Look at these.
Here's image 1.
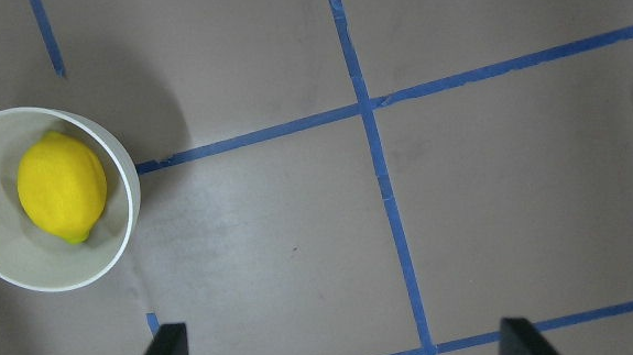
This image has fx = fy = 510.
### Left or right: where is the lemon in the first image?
left

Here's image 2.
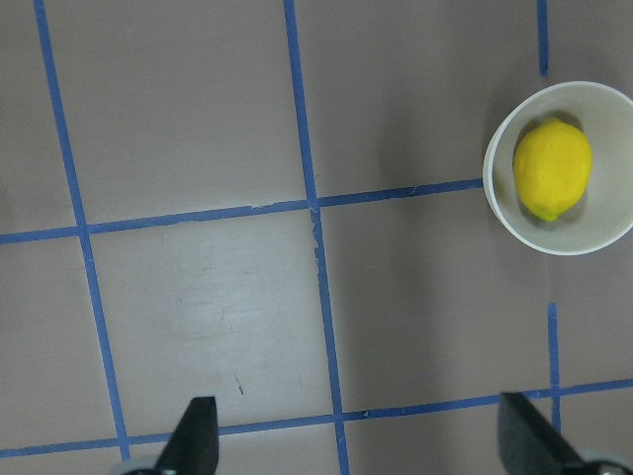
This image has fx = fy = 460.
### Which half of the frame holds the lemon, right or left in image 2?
right

